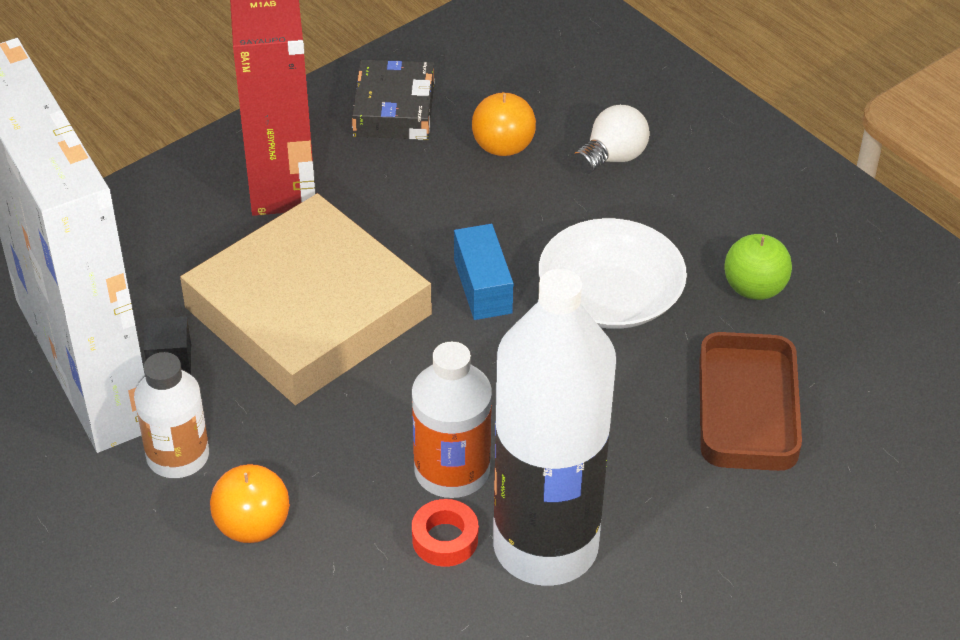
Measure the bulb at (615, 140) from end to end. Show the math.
True size ≈ 6.6 cm
Edges: (599, 165), (636, 109)
Apparent size = √((636 − 599)² + (165 − 109)²) = 67 px
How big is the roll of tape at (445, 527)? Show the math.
True size ≈ 5.8 cm
Edges: (445, 499), (445, 566)
Apparent size = 566 − 499 = 67 px
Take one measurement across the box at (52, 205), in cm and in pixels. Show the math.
True size ≈ 34.8 cm
Edges: (23, 48), (99, 451)
Apparent size = √((99 − 23)² + (451 − 48)²) = 410 px
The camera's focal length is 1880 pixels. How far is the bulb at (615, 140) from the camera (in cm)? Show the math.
Depth = focal length × true size / apparent size = 1880 × 6.6 / 67 = 185.2 cm
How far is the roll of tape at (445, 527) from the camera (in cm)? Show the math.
Depth = focal length × true size / apparent size = 1880 × 5.8 / 67 = 162.7 cm
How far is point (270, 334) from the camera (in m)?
1.66
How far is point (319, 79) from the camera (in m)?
1.96
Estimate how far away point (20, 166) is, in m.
1.44
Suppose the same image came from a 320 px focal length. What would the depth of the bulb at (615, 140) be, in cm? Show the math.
Depth = focal length × true size / apparent size = 320 × 6.6 / 67 = 31.5 cm
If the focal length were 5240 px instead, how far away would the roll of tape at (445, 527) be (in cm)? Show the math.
Depth = focal length × true size / apparent size = 5240 × 5.8 / 67 = 453.6 cm
